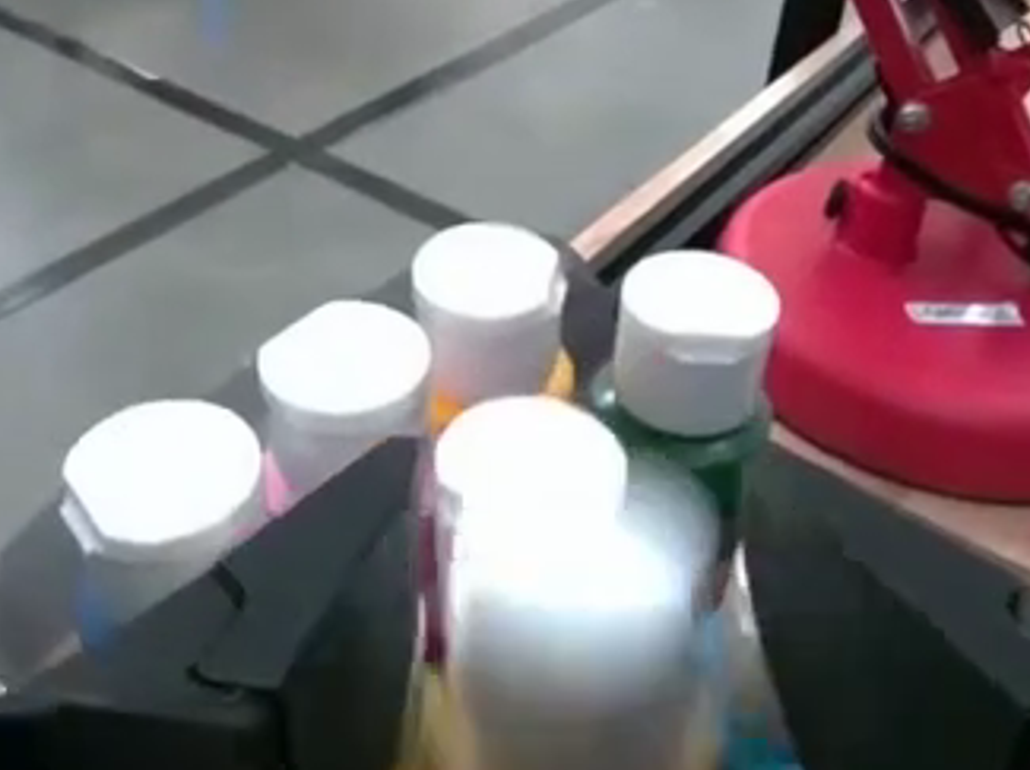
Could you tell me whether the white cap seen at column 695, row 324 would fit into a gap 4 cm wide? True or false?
true

